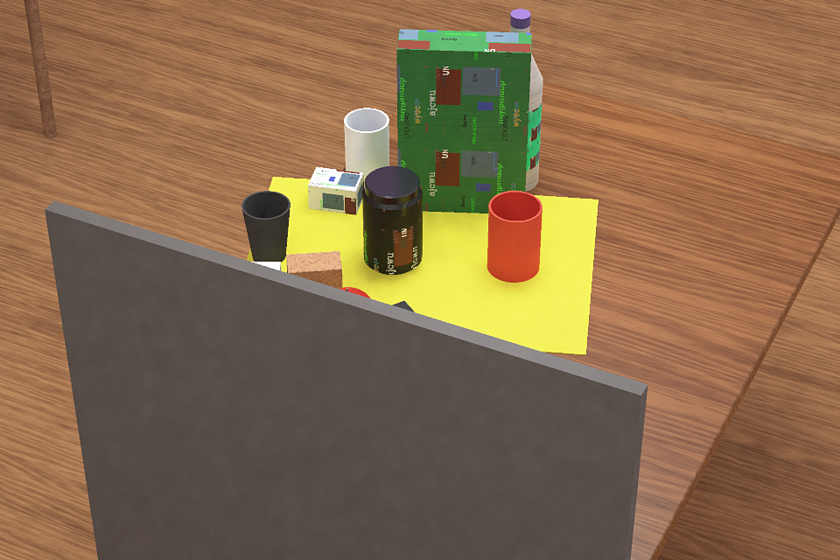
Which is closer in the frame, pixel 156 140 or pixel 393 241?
pixel 393 241

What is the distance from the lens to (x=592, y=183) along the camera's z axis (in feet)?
9.771

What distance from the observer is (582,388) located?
6.653 feet

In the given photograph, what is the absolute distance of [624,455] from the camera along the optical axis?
2.057 m

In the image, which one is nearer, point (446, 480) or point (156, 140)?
point (446, 480)

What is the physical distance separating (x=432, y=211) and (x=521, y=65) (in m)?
0.298

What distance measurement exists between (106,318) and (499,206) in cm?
69.3

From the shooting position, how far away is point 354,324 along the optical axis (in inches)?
83.88

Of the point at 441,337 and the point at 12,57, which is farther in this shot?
the point at 12,57

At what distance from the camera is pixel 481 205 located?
9.516 feet

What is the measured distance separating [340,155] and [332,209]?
1.202 metres

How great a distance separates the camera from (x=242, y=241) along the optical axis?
385.4cm

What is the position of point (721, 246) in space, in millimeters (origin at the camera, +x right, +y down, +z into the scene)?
(457, -51, 2848)

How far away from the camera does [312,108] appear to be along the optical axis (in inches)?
167.20

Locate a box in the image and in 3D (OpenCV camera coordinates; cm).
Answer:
(335, 191), at (-13.0, -13.7, 288.7)

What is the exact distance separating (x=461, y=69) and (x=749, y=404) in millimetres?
1046

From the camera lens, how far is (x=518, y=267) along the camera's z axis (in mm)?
2758

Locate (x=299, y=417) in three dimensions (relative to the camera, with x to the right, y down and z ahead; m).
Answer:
(-0.145, 0.166, 2.266)

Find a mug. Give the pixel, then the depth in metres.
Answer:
(514,236), 2.723 metres
